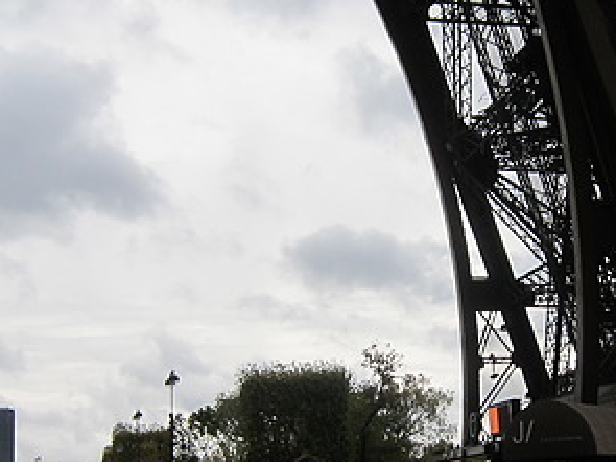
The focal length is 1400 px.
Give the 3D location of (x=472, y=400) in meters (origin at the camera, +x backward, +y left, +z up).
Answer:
(-53.82, -6.42, -6.58)

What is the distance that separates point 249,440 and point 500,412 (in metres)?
33.7

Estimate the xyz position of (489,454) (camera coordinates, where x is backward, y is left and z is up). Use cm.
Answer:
(-4428, -583, -717)

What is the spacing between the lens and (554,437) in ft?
113

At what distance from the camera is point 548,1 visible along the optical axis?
114 feet

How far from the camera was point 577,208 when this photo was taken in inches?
1431

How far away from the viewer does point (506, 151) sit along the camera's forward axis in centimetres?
4575

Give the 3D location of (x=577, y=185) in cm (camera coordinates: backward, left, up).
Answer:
(-3613, -702, 120)

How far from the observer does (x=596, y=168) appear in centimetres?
3741

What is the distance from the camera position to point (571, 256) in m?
43.4

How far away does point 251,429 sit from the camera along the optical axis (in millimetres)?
77550

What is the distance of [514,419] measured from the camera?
137 ft

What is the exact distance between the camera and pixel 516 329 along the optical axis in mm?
52536
